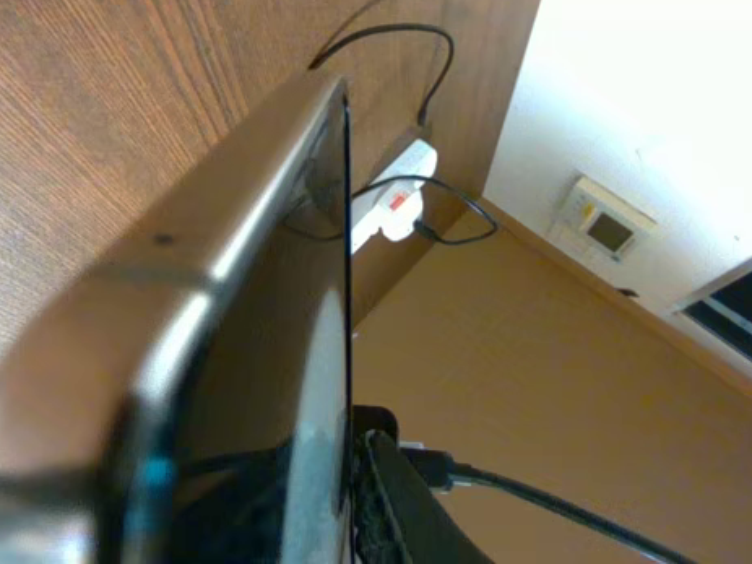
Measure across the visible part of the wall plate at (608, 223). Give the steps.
True span ~ 12.4 cm
Edges: (567, 197), (638, 244)
Span in pixels = sqrt((638 - 567)**2 + (244 - 197)**2) = 85 px
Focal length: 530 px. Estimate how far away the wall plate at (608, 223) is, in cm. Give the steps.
Depth = focal length * true span / span in pixels = 530 * 12.4 / 85 = 77.3 cm
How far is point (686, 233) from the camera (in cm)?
70.2
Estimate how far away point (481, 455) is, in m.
0.834
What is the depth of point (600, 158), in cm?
71.2
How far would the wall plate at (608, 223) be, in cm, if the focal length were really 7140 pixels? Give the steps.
Depth = focal length * true span / span in pixels = 7140 * 12.4 / 85 = 1041.6 cm
